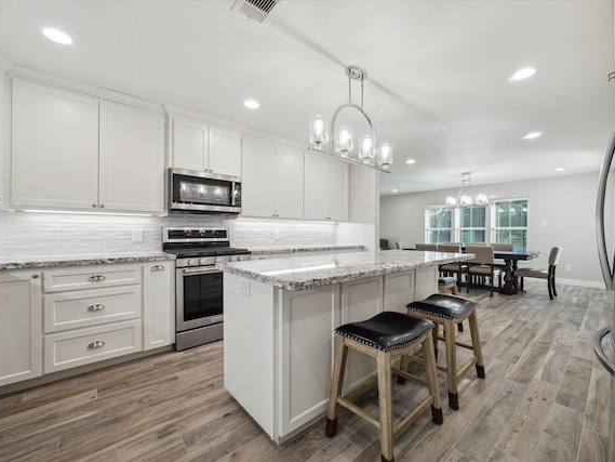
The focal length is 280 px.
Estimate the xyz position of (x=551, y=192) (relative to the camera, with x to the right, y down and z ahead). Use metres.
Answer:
(5.51, -0.88, 5.99)

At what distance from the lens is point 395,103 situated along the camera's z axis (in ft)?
8.95

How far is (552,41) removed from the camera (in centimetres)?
176

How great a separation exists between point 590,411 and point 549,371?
0.55 meters

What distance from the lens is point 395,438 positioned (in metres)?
1.48

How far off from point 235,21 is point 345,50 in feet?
2.41

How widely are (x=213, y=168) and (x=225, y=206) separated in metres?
0.45

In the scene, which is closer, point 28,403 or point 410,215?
point 28,403

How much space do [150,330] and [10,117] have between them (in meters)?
2.03

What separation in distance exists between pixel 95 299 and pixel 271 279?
1922mm

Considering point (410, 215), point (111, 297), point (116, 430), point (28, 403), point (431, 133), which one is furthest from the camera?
point (410, 215)

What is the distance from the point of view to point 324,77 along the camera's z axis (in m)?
2.30

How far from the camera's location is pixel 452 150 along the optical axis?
13.9ft

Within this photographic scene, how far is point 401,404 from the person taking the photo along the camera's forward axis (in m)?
1.81

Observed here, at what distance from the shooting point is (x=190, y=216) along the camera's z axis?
337 cm

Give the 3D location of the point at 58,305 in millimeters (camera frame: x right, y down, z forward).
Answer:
(-1897, 571, 2249)

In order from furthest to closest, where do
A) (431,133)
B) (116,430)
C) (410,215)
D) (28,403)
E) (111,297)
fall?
1. (410,215)
2. (431,133)
3. (111,297)
4. (28,403)
5. (116,430)

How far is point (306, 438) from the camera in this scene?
5.02 feet

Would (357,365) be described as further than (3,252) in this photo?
No

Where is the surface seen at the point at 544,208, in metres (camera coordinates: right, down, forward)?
(5.44, -0.52, 6.11)

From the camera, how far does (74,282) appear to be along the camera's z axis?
2.30 metres

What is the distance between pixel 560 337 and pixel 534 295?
90.6 inches

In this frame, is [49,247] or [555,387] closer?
[555,387]
